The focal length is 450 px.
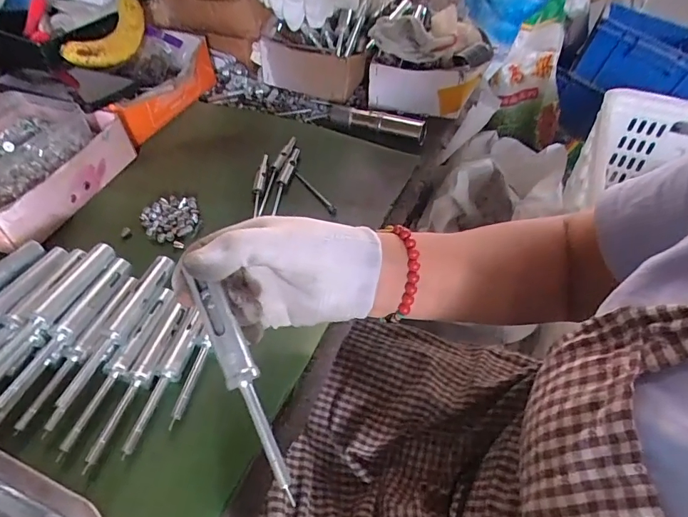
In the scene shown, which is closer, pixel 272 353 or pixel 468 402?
pixel 272 353

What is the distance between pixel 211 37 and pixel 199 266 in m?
0.537

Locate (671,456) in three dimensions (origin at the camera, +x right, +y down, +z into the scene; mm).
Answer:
(130, 79, 177)

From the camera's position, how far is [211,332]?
245mm

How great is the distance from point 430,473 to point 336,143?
0.382 m

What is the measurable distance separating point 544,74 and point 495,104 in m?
0.384

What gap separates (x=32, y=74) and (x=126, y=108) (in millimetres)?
297

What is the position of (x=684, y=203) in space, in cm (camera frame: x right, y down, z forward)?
(19.7, -3.2, 25.8)

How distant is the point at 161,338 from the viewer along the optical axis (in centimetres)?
34.1

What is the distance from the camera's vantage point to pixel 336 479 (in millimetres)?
446

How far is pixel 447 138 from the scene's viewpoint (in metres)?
0.568

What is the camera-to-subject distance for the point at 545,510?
212mm

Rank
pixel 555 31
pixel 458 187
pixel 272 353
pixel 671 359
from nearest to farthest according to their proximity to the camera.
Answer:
pixel 671 359 → pixel 272 353 → pixel 458 187 → pixel 555 31

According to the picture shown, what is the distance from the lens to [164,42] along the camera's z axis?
24.75 inches

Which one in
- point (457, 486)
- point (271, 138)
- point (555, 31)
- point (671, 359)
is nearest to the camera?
point (671, 359)

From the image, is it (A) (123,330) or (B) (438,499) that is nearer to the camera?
(A) (123,330)

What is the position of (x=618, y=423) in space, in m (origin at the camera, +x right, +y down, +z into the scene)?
(0.120, 0.072, 0.194)

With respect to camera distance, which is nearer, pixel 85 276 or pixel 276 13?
pixel 85 276

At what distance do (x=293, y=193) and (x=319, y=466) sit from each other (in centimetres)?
28.3

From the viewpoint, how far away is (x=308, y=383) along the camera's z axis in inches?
13.40

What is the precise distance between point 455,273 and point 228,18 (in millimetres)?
519

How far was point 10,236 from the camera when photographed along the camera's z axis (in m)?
0.401

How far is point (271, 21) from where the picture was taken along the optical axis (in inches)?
24.69
